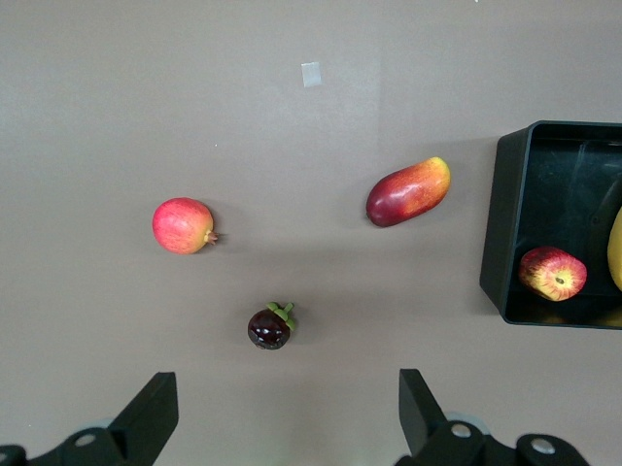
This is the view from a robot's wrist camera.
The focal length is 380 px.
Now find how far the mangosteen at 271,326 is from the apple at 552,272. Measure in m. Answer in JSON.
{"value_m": 0.37}
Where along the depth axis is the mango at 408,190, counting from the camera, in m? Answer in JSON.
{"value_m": 0.47}
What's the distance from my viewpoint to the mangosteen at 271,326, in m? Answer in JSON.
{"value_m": 0.52}
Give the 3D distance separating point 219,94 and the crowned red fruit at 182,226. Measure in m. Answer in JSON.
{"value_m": 0.19}
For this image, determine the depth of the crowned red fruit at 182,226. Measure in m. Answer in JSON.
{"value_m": 0.48}
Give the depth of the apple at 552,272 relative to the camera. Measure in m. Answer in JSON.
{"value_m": 0.48}
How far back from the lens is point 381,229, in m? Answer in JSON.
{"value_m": 0.54}
